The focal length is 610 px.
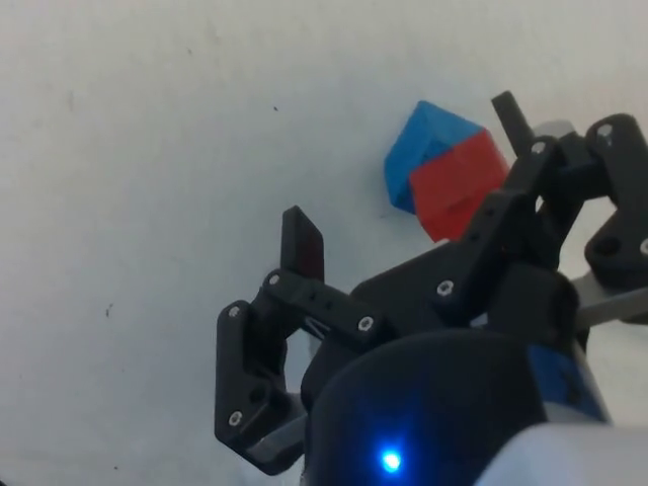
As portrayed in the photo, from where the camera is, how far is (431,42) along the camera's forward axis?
0.35 m

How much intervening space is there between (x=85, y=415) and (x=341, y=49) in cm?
40.1

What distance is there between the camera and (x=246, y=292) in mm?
468

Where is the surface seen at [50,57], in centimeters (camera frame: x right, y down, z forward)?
(-15.8, -11.3, 35.7)

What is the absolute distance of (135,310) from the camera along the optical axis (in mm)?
479

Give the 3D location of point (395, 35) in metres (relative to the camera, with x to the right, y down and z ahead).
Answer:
(0.039, -0.123, 0.351)

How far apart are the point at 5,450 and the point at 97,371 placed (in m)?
0.16

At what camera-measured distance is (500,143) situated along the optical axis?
39.2 cm

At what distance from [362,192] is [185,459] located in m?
0.34

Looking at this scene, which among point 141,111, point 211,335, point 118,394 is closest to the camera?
point 141,111

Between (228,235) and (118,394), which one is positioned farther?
(118,394)

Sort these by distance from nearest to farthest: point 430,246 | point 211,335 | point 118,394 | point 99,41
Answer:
point 99,41 < point 430,246 < point 211,335 < point 118,394

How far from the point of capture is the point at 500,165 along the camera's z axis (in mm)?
308

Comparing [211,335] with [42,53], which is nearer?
[42,53]

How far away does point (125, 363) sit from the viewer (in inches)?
20.34

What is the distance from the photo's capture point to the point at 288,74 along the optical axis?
364 mm

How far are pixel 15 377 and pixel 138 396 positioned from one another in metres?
0.10

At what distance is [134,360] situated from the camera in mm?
514

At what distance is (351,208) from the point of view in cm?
42.2

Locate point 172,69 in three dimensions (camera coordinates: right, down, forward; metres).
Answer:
(-0.089, -0.108, 0.361)

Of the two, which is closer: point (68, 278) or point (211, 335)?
point (68, 278)

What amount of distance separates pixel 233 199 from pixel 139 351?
0.17 metres

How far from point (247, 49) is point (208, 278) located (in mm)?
177
